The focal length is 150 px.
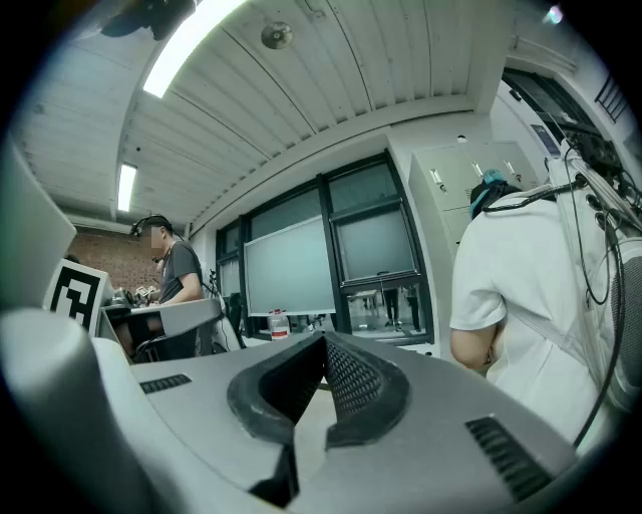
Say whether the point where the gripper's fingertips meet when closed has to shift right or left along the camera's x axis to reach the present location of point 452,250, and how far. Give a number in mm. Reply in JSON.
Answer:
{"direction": "right", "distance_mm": 671}

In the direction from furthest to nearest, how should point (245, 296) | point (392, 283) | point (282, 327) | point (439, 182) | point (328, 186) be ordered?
point (245, 296) → point (328, 186) → point (282, 327) → point (392, 283) → point (439, 182)

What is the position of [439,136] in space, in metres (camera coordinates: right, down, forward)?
(1.200, -1.242, 1.087)

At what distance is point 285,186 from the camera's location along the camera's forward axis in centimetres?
206.1

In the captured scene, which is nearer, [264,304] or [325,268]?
[325,268]

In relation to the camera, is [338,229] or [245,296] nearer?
[338,229]

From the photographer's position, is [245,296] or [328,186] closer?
[328,186]

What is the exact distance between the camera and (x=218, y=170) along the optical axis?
1762mm

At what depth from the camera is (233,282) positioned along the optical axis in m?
2.523

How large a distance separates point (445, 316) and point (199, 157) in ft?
9.913

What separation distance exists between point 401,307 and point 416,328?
0.301 metres

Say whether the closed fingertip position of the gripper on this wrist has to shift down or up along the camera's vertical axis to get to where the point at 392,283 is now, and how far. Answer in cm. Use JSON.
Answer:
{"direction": "down", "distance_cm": 22.0}

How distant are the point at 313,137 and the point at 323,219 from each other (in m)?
1.078

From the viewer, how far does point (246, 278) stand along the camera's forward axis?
2351 millimetres

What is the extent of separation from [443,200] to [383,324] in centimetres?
140.5

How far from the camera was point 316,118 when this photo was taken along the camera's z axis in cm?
138.3

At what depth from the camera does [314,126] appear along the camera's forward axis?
1.481 metres

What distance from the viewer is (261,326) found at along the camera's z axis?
90.24 inches

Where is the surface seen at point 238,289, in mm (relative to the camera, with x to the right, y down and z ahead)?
(-1506, 590, 2446)

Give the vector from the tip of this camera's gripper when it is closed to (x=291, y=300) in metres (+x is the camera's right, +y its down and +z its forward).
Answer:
(-0.421, 0.539, 1.847)

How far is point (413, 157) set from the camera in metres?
0.793

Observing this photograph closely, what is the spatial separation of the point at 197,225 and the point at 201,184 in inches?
49.71

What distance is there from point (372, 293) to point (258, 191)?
2092 millimetres

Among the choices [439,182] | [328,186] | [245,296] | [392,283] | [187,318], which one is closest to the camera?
[187,318]

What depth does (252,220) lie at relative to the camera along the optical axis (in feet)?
8.547

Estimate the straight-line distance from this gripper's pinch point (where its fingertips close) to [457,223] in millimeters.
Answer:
922

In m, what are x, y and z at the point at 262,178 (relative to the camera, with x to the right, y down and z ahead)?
(-0.871, -1.110, 1.937)
